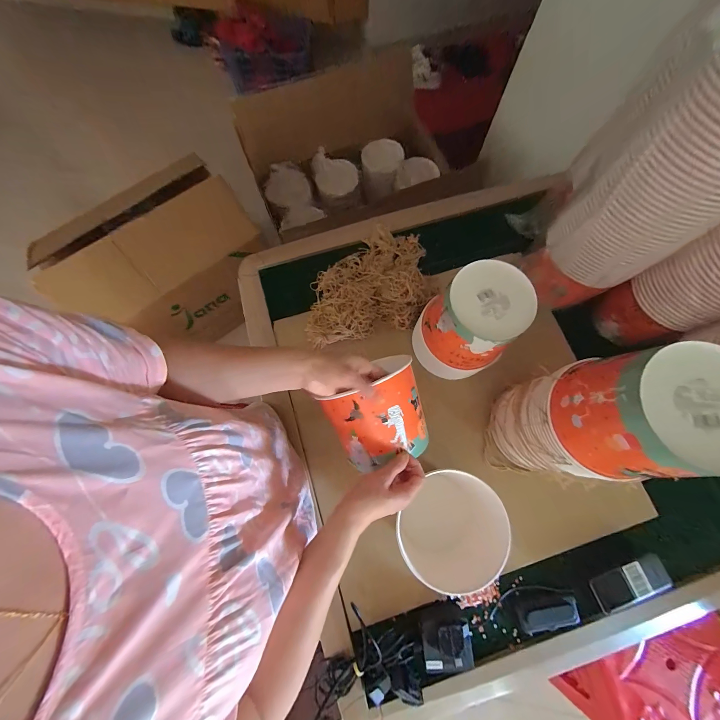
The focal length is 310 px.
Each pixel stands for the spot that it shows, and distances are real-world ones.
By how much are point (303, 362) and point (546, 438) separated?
1.148 feet

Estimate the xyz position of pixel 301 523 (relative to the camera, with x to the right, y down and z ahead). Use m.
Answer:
(-0.085, 0.234, 0.445)

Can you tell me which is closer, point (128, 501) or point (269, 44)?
point (128, 501)

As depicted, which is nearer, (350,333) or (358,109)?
(350,333)

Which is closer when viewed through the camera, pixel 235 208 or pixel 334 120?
pixel 235 208

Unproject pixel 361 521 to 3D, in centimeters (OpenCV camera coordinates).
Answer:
(0.2, 19.8, 37.9)

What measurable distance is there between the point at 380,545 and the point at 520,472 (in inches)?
11.88

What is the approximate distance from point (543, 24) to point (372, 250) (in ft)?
2.62

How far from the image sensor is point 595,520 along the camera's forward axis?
1.880ft

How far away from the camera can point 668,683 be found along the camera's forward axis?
67.3cm

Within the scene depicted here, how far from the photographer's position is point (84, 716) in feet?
0.51

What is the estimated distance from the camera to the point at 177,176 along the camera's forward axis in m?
1.09

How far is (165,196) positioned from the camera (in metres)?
1.09

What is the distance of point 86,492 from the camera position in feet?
0.64

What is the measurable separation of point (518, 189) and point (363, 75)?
2.672 ft

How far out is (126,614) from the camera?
7.42 inches

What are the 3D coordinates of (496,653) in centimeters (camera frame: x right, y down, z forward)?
(23.1, 49.7, 52.5)

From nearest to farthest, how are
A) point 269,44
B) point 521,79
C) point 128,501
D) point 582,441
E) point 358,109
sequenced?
point 128,501
point 582,441
point 521,79
point 358,109
point 269,44

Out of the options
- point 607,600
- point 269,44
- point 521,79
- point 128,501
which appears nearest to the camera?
point 128,501

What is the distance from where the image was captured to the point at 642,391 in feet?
1.01

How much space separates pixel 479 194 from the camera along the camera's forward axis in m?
0.77

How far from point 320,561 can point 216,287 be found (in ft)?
3.61

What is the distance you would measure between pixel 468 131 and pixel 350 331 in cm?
141.9
